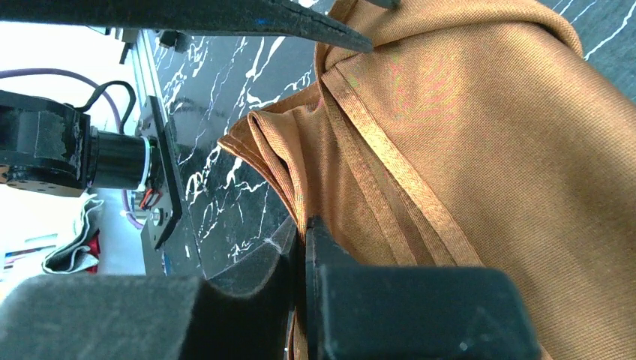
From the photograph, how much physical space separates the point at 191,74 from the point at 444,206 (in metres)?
0.300

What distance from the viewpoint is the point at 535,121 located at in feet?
0.314

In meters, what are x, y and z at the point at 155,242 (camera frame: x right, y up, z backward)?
(-0.174, -0.063, -0.344)

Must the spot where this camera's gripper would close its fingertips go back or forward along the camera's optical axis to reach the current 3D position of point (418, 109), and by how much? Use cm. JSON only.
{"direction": "back", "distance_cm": 2.4}

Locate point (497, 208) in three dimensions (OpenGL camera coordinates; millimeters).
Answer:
(58, -8, -105)

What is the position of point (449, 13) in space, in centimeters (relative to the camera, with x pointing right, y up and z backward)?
(4.3, 5.6, -10.7)

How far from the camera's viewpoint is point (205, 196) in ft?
0.910

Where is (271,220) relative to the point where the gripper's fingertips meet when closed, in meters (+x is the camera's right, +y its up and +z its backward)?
(-0.021, -0.005, -0.055)

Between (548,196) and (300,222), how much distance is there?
3.20 inches

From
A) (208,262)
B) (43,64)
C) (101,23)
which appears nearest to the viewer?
(101,23)

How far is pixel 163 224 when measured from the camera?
333 millimetres

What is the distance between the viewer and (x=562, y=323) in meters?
0.090

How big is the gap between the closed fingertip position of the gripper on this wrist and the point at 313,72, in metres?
0.091

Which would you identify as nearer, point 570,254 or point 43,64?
point 570,254

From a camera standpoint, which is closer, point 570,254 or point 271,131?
point 570,254

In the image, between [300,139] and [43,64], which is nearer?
[300,139]

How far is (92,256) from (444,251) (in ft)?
2.057

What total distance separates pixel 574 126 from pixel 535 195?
2.2cm

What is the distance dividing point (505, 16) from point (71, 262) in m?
0.659

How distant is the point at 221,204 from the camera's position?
0.835 feet

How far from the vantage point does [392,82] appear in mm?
131

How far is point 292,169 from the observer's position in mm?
135

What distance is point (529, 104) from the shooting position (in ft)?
0.317

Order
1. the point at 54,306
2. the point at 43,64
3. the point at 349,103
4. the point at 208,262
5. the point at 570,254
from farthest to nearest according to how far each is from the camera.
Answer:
the point at 43,64 → the point at 208,262 → the point at 349,103 → the point at 570,254 → the point at 54,306

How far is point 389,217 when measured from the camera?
0.427 feet

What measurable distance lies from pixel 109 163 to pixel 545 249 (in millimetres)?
371

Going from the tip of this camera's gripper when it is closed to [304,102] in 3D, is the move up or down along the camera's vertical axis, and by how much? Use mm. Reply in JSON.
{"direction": "up", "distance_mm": 59}
